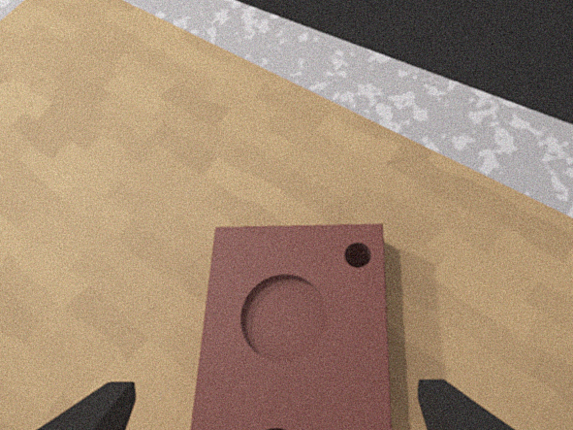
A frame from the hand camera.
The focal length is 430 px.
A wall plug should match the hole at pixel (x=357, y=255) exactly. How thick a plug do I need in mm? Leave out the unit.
11
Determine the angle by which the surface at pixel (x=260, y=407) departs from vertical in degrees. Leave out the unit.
90
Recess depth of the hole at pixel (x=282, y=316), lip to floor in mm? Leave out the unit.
4
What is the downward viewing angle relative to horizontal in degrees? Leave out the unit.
63
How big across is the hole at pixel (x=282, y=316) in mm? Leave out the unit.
33
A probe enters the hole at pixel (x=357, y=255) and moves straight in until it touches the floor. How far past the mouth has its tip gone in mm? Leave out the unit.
14
